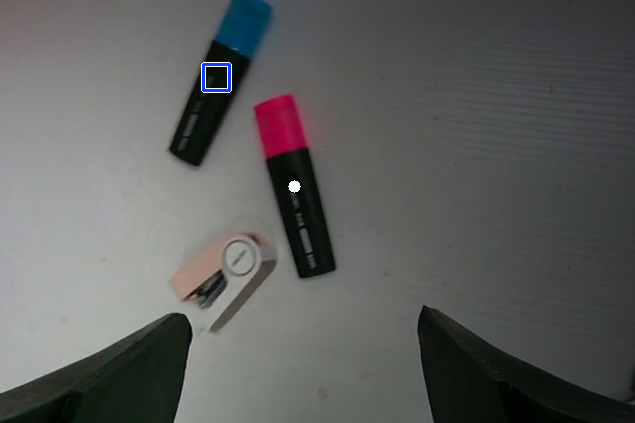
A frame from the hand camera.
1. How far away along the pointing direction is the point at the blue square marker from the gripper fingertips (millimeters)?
Approx. 182 millimeters.
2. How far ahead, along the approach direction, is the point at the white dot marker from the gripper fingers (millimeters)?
Approx. 126 millimeters.
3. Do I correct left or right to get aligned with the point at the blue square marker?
Left.
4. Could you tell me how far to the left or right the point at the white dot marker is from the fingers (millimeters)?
Left 9 millimeters.
